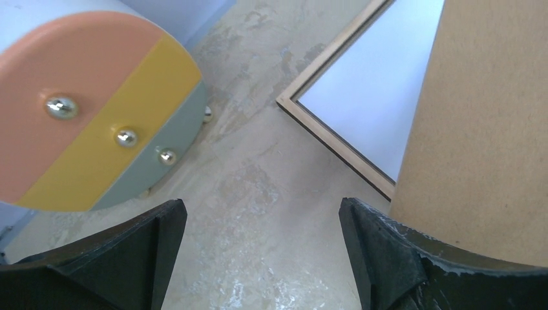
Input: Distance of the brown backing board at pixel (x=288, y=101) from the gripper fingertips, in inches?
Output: My estimate: 10.6 inches.
